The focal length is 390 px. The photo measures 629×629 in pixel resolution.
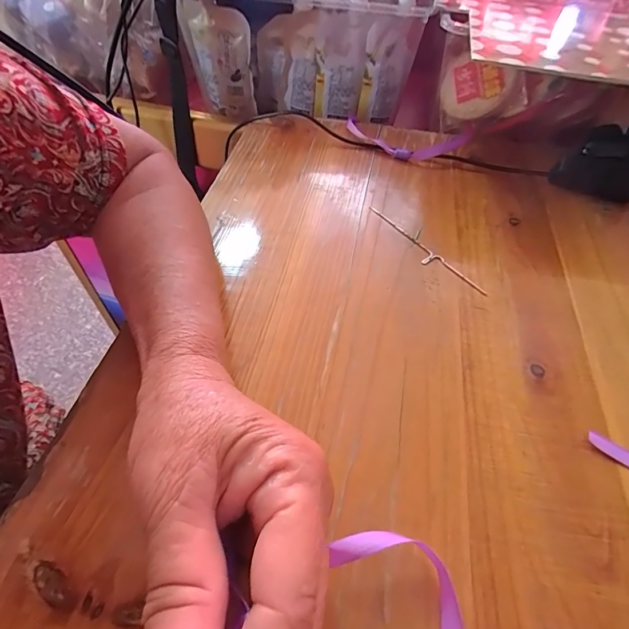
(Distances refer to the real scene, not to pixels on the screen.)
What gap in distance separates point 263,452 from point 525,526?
0.15m

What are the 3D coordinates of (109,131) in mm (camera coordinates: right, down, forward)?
(-131, -117, 252)

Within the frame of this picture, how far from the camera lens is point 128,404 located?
9.01 inches

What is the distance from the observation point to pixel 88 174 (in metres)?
0.24

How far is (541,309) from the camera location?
0.898ft

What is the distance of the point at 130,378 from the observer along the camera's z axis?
23.6 cm

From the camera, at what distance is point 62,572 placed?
0.18 metres

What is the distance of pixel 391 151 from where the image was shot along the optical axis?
1.296 feet

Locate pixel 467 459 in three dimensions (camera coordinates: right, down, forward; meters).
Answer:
(0.081, 0.077, 0.208)

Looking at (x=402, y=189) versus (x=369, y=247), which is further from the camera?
(x=402, y=189)

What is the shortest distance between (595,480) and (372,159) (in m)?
0.32

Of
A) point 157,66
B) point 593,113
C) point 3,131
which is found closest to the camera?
point 3,131

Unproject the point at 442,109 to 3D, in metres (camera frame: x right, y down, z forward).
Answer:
(0.150, -0.239, 0.458)

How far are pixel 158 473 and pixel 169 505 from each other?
0.01 meters

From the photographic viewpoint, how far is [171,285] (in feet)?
0.68

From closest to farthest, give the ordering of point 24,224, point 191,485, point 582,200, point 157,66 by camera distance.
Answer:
point 191,485
point 24,224
point 582,200
point 157,66

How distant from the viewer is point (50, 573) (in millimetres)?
177

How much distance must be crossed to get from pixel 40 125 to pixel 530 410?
1.030ft

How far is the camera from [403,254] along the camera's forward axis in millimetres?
312

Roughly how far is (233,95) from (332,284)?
1.171 ft

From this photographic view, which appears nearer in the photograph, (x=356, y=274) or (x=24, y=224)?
(x=24, y=224)

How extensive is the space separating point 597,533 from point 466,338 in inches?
4.69

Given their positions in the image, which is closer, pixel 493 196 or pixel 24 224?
pixel 24 224
